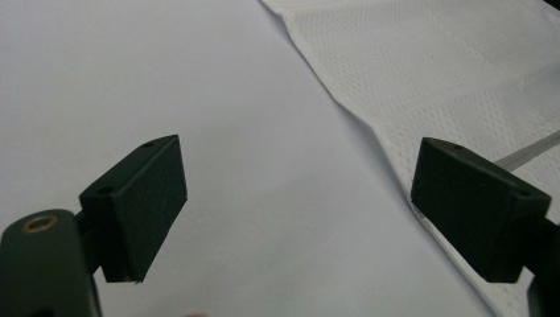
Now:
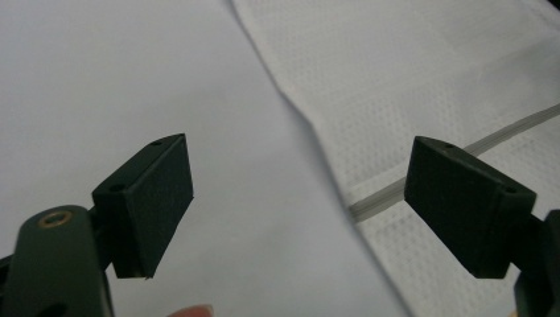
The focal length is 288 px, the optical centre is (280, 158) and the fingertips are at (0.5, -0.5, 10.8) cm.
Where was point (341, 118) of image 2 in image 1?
[397, 123]
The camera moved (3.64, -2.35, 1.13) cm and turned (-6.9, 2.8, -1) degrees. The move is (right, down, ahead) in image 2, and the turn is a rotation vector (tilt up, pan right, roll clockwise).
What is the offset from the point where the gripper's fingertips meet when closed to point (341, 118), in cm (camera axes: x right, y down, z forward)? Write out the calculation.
Match in image 1: (397, 123)
Lens distortion: small
Without the rotation = (397, 123) rotated by (6.9, -2.8, 1) degrees = (384, 90)
Shift in x = 384 - 341 = 43 px
Pixels from centre = 384 - 280 = 104 px
Depth = (focal length * move right - pixels from centre * move ahead) / shift = (288 * 3.64 - 104 * 1.13) / 43 = (1048.32 - 117.52) / 43 = 930.8 / 43 = 21.6 cm
Right of the camera = (x - centre x) * depth / focal length = (341 - 280) * 21.6 / 288 = 4.6 cm
Down from the camera = (y - centre y) * depth / focal length = (118 - 158) * 21.6 / 288 = -3.0 cm
From the fingertips = (right, down, depth) - fingertips = (4.6, -3.0, 21.6) - (0.5, -0.5, 10.8) = (4.1, -2.5, 10.8) cm
Between the fingers? no
